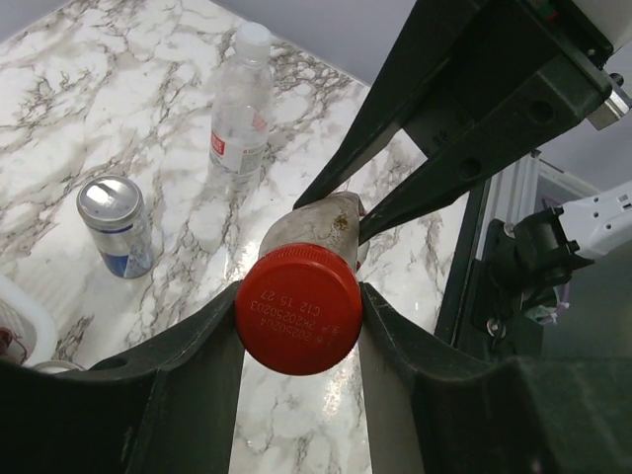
In a camera frame with z pointing forward, is the z-offset from the red cap at pixel (297, 301) to the short bottle at pixel (242, 106) negative or positive? Return JSON. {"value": "positive"}
Dragging both straight at the camera, does the short bottle at pixel (242, 106) reach it before the red cap at pixel (297, 301)? Return JSON. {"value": "no"}
